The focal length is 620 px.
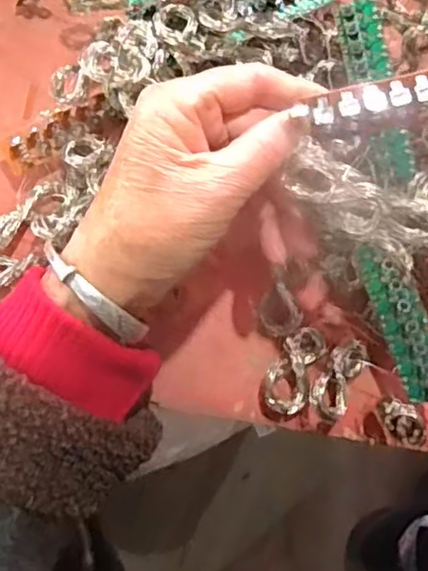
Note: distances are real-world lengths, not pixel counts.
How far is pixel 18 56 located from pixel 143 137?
0.515 ft

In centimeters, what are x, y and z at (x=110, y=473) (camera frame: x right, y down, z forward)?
(-4.5, 7.8, 27.5)

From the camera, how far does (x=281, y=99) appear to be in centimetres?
25.3

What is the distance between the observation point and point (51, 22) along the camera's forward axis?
0.348 m

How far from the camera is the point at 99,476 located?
0.271 m

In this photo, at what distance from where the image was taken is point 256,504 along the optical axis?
0.830m

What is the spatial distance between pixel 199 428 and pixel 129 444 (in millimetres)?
464

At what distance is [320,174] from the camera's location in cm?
24.6

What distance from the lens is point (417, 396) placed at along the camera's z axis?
30.1 cm

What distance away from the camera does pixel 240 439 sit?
843 millimetres

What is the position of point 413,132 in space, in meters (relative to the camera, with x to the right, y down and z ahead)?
(0.104, -0.081, 0.322)

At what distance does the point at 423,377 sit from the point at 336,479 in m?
0.581

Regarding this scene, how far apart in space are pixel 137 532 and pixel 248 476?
0.503 ft

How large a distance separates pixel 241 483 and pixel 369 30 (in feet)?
2.131

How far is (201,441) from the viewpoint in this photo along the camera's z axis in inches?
29.17

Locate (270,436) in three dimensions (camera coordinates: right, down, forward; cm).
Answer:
(7.0, 18.8, 83.9)

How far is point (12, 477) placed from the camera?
0.806ft

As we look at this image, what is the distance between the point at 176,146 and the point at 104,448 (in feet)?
0.417
